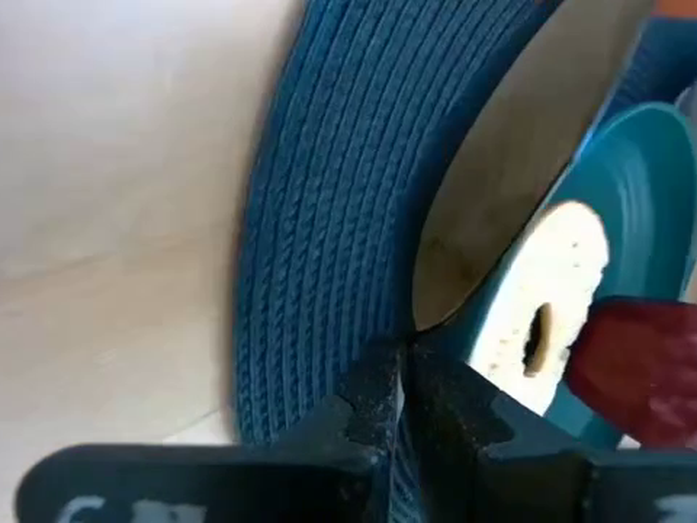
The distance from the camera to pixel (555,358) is eight inches.
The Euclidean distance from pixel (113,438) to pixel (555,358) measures six inches.
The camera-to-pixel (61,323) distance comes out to four inches.
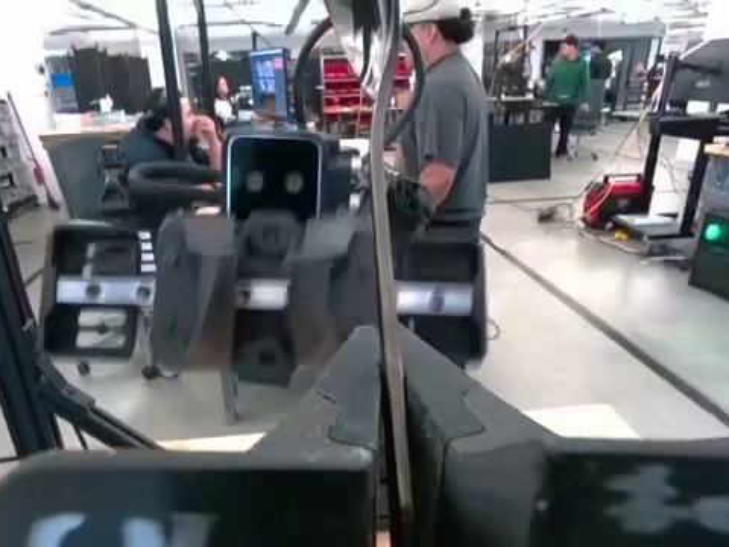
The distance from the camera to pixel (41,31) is one hundred fifty-four inches.
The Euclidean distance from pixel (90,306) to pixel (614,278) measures one hundred fifty-three inches.
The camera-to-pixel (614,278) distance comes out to one hundred forty-two inches.
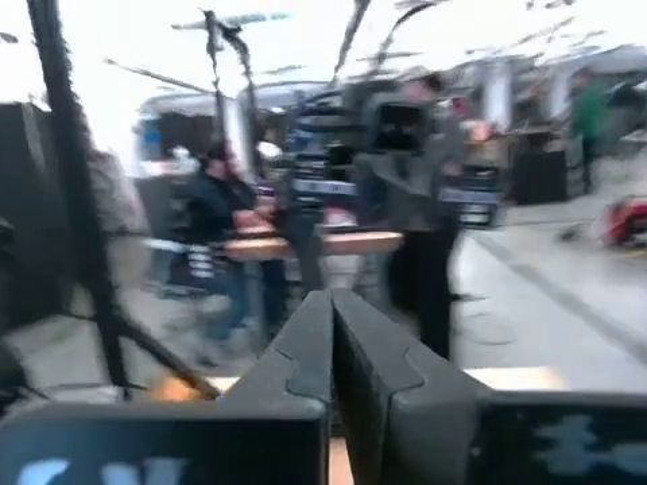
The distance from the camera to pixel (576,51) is two hundred twelve inches.
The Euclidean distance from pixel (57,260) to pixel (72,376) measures forty-five inches.
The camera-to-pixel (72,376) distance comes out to one hundred seven inches.
